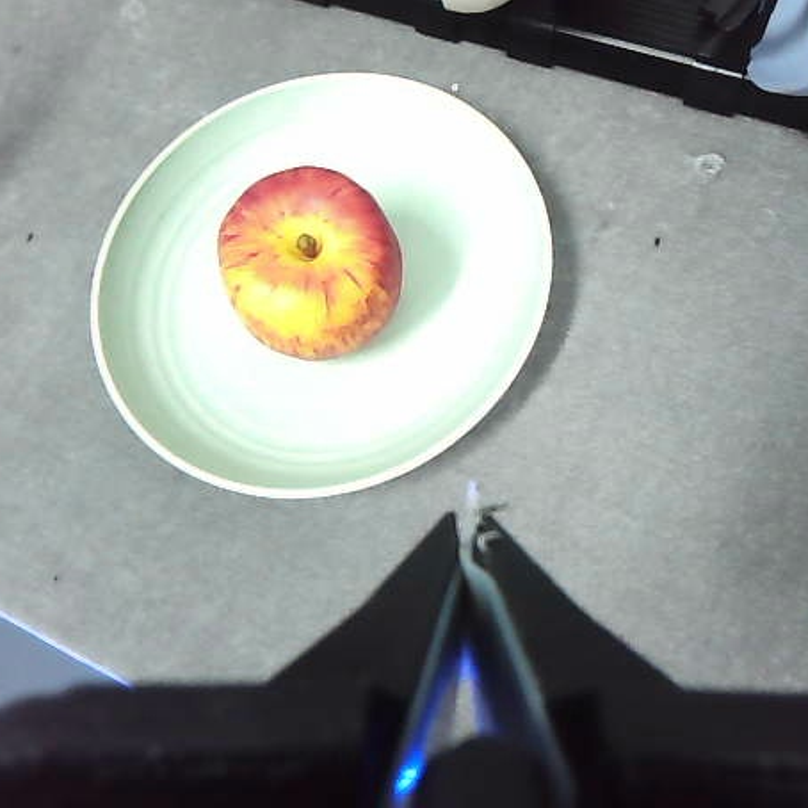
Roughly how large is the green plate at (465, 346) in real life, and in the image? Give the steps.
Actual size: about 19.9 cm
Opposite edges: (108, 392), (533, 180)
Apparent size = sqrt((533 - 108)^2 + (392 - 180)^2) = 475 px
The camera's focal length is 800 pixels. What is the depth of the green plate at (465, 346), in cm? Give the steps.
Depth = focal length * actual size / apparent size = 800 * 19.9 / 475 = 33.5 cm
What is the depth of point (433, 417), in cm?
33.4
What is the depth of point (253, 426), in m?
0.344
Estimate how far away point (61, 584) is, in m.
0.331
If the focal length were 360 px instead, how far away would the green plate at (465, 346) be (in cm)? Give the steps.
Depth = focal length * actual size / apparent size = 360 * 19.9 / 475 = 15.1 cm
